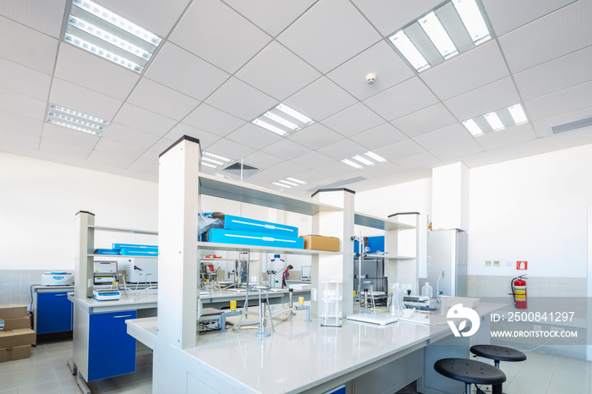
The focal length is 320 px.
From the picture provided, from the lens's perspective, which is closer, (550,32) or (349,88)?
(550,32)

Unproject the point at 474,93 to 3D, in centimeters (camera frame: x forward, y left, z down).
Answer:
(320, -178, -103)

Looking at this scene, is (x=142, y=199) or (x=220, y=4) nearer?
(x=220, y=4)

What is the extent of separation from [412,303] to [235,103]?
270 cm

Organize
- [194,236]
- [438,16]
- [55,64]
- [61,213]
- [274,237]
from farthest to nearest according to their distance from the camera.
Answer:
[61,213], [55,64], [438,16], [274,237], [194,236]

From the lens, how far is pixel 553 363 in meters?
4.04

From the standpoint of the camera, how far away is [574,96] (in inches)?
127

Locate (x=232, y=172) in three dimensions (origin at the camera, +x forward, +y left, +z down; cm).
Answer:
(616, 121, -46)

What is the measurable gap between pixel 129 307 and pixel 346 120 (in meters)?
3.11

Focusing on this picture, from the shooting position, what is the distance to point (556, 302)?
4.56m

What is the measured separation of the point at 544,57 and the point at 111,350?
4636 millimetres

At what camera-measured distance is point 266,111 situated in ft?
12.1

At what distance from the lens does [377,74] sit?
2934 millimetres

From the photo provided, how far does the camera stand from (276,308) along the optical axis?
8.74 ft

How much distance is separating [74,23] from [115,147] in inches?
107

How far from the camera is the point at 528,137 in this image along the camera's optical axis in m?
4.25

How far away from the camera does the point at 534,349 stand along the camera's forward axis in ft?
15.1

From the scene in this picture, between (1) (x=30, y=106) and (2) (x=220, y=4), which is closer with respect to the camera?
(2) (x=220, y=4)

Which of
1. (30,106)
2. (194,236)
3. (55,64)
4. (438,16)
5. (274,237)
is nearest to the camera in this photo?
(194,236)

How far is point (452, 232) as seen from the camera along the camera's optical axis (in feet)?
16.0

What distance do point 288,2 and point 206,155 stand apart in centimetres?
341

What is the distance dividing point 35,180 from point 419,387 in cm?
646

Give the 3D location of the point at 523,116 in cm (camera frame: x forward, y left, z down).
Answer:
(371, -263, -93)
